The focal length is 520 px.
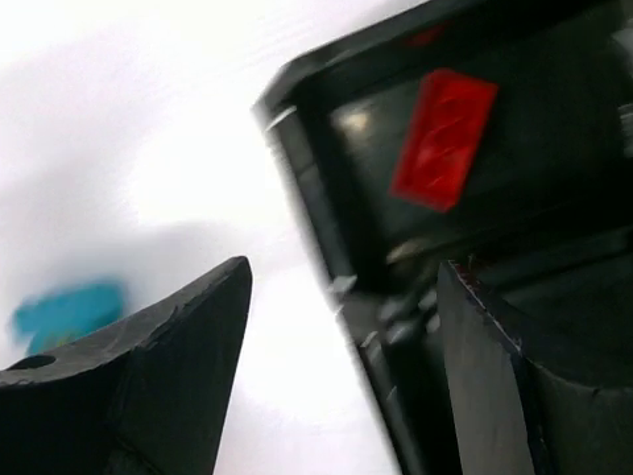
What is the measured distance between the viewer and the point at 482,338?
92mm

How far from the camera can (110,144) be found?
35.1 cm

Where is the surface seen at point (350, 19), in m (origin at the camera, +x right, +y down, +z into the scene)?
(0.019, -0.124, 0.288)

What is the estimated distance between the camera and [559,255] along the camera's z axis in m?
0.20

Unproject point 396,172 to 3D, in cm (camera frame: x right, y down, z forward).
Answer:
(4.6, -3.7, 29.2)

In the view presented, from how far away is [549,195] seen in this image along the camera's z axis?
0.27 meters

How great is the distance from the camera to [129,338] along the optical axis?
92 millimetres

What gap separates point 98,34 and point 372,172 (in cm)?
20.2

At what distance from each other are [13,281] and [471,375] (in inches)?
15.15

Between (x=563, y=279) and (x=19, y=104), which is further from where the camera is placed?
(x=19, y=104)

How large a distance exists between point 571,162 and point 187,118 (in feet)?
0.75

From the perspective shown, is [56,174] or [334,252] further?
[56,174]

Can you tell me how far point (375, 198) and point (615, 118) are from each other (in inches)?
5.29

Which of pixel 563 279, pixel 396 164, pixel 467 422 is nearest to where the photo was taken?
pixel 467 422

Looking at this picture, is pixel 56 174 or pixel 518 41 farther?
pixel 56 174

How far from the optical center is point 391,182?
0.964ft

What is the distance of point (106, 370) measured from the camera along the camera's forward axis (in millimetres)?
75

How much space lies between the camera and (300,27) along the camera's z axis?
297mm

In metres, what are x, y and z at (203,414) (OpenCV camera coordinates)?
(-0.024, 0.038, 0.115)

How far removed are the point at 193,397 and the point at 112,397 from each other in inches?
1.39

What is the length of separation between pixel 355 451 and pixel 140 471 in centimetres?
27.5

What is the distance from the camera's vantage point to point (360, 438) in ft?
1.09

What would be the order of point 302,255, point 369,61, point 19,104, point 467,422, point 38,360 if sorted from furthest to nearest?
point 19,104 > point 302,255 > point 369,61 > point 467,422 > point 38,360
